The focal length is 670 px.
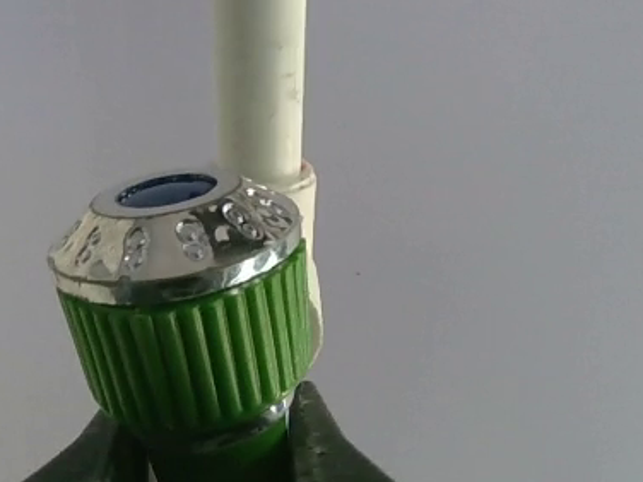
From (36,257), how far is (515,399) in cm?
48.6

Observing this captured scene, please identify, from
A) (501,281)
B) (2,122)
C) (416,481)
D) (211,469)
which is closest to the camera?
(416,481)

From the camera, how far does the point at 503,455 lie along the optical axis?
681 millimetres

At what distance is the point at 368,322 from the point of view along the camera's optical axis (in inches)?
25.63

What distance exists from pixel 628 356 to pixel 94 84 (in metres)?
0.573

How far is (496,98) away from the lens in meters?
0.644

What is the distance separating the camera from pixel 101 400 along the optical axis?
10.4 cm

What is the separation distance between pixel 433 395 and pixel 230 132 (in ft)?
1.739

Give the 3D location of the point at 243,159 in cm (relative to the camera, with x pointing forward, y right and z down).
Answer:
(18.9, -2.2, -2.3)

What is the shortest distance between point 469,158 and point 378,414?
260mm

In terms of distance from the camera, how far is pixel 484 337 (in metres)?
0.665

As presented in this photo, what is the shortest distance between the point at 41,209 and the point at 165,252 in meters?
0.566

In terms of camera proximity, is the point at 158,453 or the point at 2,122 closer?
the point at 158,453

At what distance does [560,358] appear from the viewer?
676mm

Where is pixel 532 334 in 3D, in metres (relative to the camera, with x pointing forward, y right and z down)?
(0.670, 0.204, 0.092)

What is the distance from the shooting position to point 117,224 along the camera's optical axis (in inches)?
3.85

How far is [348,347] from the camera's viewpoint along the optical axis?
651 millimetres

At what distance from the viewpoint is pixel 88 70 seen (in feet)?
1.974

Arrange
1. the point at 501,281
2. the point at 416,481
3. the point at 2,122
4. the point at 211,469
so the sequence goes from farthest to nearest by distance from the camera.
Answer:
the point at 501,281, the point at 2,122, the point at 211,469, the point at 416,481

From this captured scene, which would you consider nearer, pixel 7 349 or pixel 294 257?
pixel 294 257

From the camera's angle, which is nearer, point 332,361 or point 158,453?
point 158,453

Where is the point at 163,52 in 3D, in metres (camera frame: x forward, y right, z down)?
(0.608, -0.143, -0.170)
